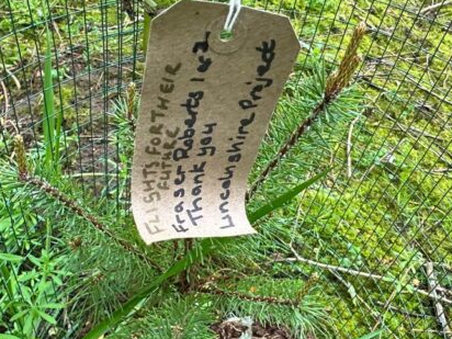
> Give me the depth of the brown paper tag.
~31.6 cm
> I need to know: is the point at x=174, y=223 nearer the camera than the point at x=192, y=324 is?
Yes
> I'm wondering how far the point at x=192, y=324 is from the brown paper tag at x=205, y=116.
~15.0 cm
> More than 67 cm between the camera and the point at x=149, y=138?
No
> Taking 70 cm as the threshold, is the point at x=160, y=70 beyond it from the camera?
No
